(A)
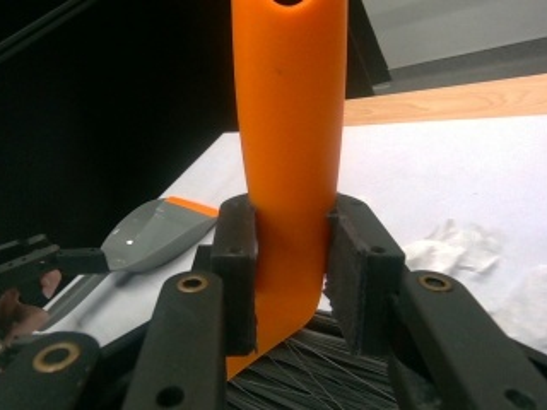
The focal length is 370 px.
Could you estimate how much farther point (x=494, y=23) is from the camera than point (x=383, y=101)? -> 1.031 metres.
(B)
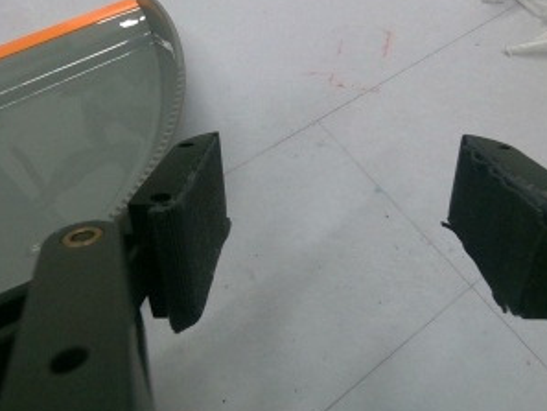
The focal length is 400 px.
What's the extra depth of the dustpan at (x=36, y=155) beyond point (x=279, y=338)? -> 0.043 metres.
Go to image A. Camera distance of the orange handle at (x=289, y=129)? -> 0.083 metres.
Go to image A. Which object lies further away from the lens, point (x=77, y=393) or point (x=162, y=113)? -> Point (x=162, y=113).
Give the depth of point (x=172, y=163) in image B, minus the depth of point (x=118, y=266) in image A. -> -0.394 metres.
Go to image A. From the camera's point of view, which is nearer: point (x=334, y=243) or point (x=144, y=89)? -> Point (x=334, y=243).
